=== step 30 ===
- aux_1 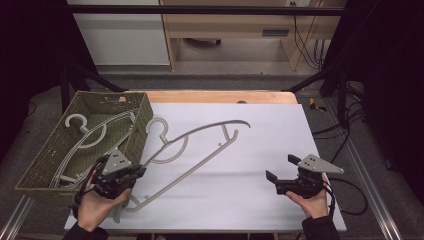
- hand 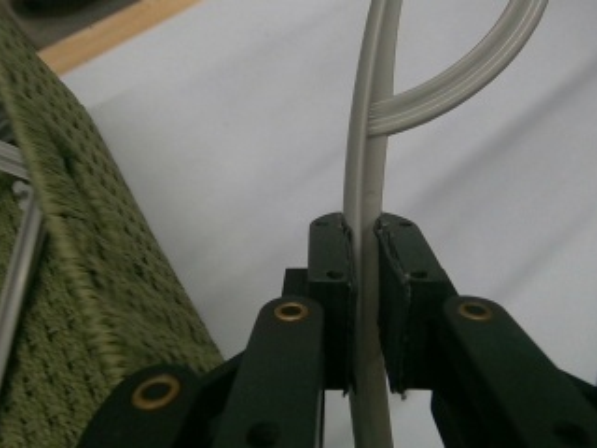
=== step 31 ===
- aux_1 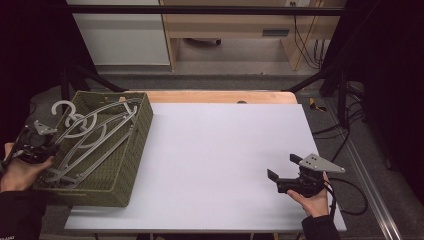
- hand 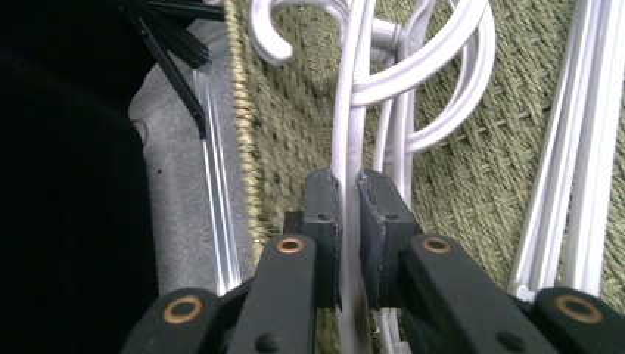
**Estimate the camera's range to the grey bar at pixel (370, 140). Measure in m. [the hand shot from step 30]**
0.103 m.

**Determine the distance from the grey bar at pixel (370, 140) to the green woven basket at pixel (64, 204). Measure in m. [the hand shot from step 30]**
0.124 m.

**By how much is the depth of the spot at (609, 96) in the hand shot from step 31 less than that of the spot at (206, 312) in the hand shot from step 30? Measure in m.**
0.084 m.

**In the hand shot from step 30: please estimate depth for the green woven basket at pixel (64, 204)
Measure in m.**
0.161 m.

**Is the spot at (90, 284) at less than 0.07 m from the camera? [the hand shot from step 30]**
No.

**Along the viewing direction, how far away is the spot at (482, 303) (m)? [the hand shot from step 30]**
0.072 m.

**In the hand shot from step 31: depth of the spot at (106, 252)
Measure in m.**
0.915 m.

